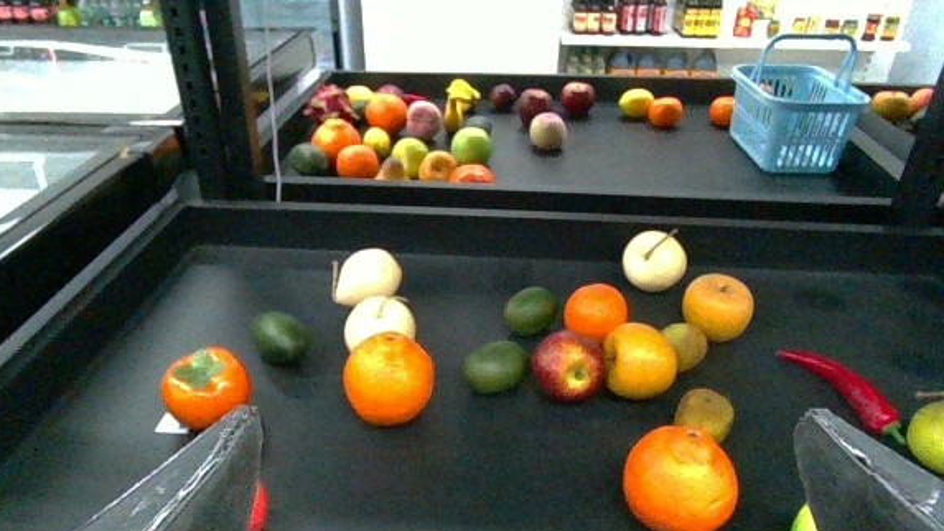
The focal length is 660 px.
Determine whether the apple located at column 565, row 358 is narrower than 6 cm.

No.

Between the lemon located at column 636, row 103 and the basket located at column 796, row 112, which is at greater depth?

The lemon.

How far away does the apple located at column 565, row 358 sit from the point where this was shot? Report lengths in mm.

739 mm.

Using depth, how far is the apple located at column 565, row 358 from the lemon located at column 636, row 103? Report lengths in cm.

128.7 cm.

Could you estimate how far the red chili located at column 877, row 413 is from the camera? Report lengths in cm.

71.1 cm.

